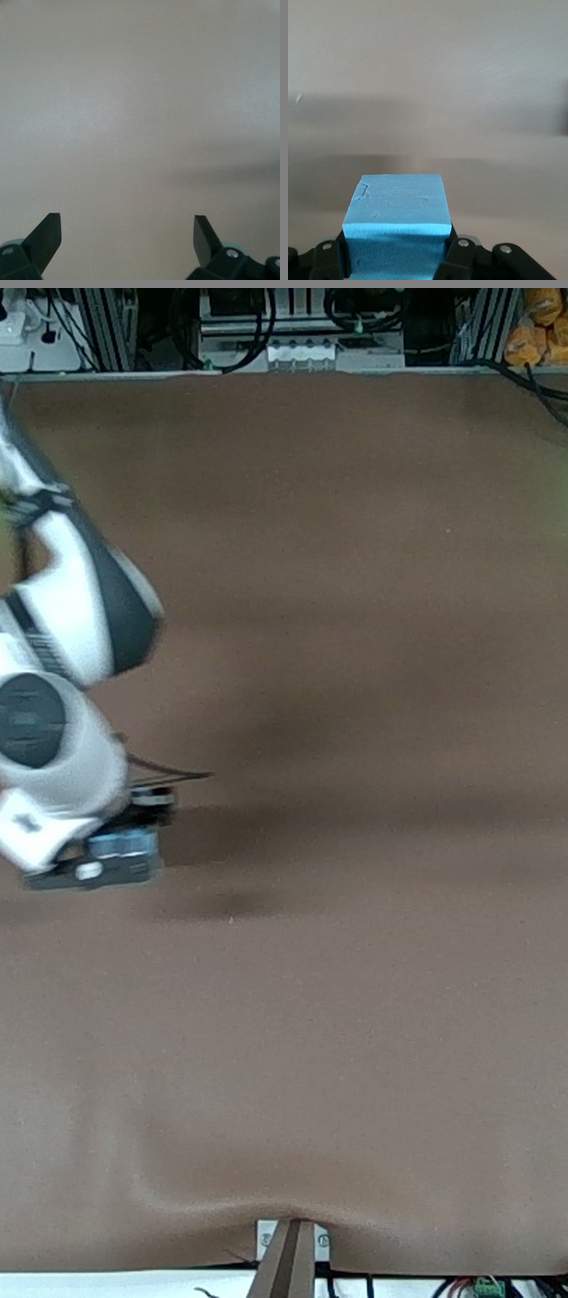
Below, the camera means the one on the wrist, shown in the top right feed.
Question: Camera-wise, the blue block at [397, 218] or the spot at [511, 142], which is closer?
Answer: the blue block at [397, 218]

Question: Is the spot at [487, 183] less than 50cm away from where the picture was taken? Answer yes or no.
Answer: yes

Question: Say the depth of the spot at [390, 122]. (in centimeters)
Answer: 25.0cm

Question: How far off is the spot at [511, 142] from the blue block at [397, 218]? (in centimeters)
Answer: 18.4cm

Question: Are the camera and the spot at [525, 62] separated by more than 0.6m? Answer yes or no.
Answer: no

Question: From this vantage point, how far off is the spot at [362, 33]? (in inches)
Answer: 9.0in

